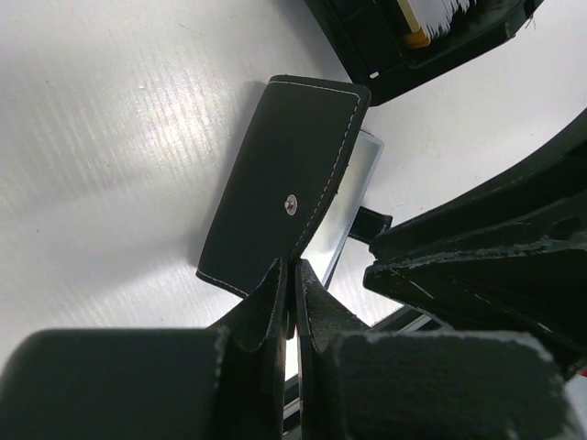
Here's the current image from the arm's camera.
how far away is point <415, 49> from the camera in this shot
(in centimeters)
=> I'd say 16.3 cm.
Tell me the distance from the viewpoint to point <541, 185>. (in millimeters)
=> 126 mm from the camera.
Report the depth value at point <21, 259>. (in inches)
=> It's 5.9 in away.
